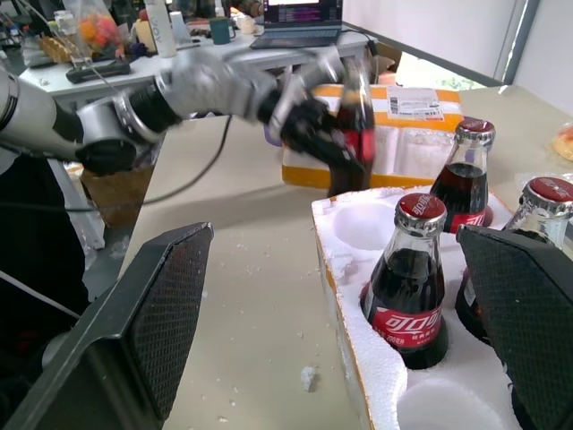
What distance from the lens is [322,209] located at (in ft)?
1.12

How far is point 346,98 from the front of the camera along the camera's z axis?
1.270 feet

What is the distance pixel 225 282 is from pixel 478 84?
3.077 ft

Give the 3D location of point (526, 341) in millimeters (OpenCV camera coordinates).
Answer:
(50, 26, 73)

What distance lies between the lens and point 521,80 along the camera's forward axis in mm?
810

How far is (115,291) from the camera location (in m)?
0.07

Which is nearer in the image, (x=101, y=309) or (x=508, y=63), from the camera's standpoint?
(x=101, y=309)

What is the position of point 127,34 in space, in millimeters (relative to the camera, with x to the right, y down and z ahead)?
(-633, -729, 1418)

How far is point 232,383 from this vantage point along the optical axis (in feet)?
1.01

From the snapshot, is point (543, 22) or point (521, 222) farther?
point (543, 22)

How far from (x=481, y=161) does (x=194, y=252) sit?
0.912 feet

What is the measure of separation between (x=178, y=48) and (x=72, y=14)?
390mm

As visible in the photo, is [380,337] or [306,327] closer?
[380,337]

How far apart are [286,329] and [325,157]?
7.44 inches

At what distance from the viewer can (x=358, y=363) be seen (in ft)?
0.71

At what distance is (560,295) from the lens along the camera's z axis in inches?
2.55

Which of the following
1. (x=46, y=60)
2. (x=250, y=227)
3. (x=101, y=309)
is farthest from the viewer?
(x=46, y=60)

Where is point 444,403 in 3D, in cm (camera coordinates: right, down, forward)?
(9.8, 11.6, 21.5)

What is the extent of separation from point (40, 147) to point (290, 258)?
30.5cm

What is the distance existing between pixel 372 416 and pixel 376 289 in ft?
0.25

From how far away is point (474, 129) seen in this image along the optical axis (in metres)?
0.28

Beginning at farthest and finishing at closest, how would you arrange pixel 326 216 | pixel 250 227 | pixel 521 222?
pixel 250 227 > pixel 326 216 > pixel 521 222

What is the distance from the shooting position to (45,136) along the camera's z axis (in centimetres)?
37.9
